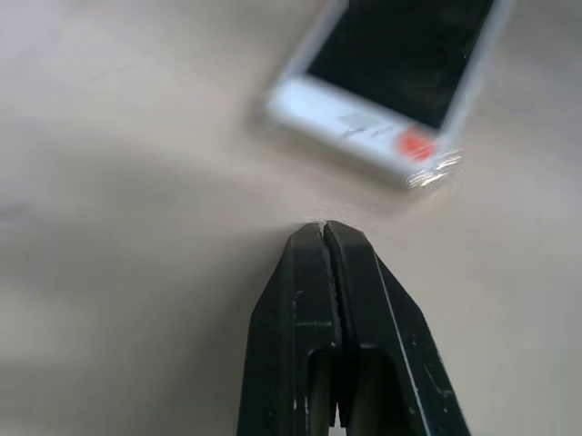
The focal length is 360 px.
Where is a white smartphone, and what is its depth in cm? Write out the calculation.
Position in the image: (378, 84)
Opposite edges: (305, 39), (470, 97)
Apparent span = sqrt((470 - 305)^2 + (97 - 39)^2) = 175 px
True span: about 5.5 cm
Distance = focal length * true span / apparent span = 360 * 5.5 / 175 = 11.3 cm
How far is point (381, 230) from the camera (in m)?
0.104
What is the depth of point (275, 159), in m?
0.106
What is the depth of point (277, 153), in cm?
10.7
